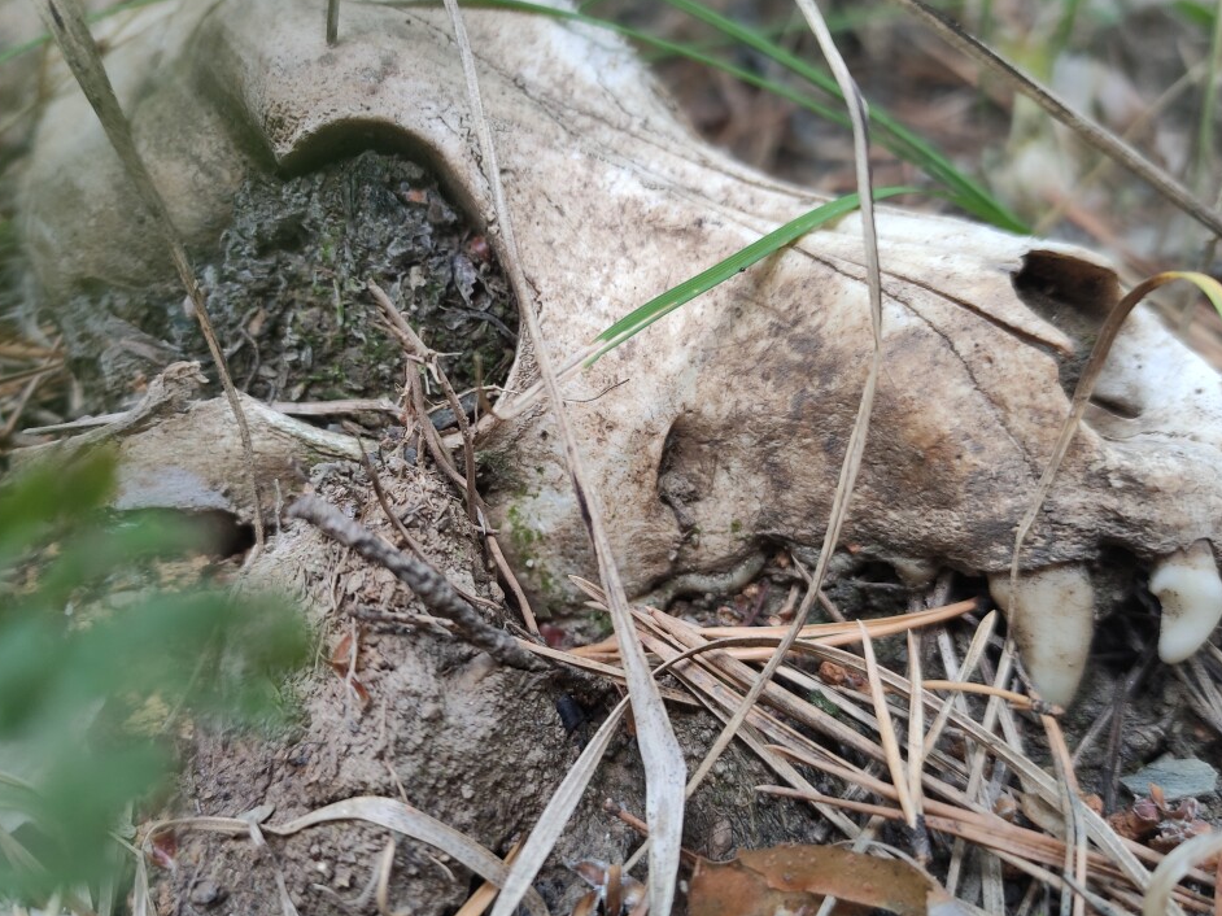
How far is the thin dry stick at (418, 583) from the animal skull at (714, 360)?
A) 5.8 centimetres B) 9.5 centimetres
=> A
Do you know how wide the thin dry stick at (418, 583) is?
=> 0.3 centimetres
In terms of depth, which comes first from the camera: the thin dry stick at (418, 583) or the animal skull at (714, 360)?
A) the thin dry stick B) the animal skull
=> A
